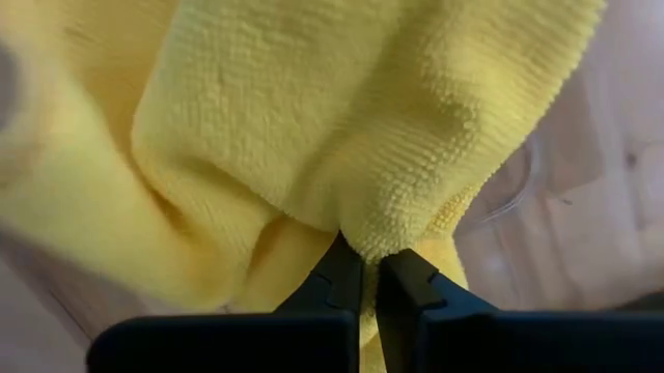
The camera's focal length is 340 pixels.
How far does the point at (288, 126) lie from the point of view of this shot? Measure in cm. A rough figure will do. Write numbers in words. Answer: Ten centimetres
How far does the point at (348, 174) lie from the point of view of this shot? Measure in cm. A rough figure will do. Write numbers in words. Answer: Nine centimetres
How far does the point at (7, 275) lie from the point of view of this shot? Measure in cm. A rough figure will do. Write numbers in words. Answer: Seventeen centimetres
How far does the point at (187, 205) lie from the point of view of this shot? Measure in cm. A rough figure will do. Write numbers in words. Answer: Twelve centimetres
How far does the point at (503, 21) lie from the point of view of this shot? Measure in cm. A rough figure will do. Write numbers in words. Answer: Eight centimetres
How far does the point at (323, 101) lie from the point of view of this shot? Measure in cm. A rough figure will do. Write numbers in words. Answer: Ten centimetres
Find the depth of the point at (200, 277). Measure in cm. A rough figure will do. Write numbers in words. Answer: Thirteen centimetres
